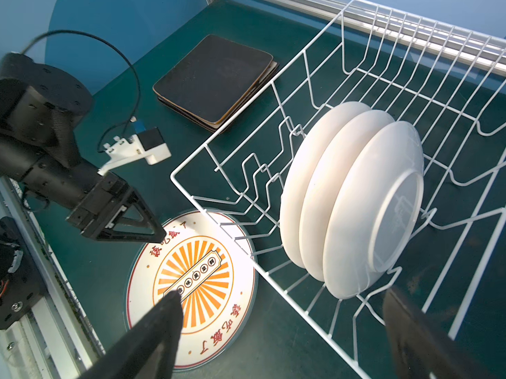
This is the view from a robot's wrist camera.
Q1. Up or down, in the image from the gripper's camera, to point the fingers at the round white plate near (x=359, y=130)?
A1. up

Q2. Left or right: where is the round white plate near (x=359, y=130) relative to the jaws?
A2. right

Q3. How much further along its pointing direction must the tool tip go to reach the level of the round white plate near (x=359, y=130) in inches?
A3. 5.8

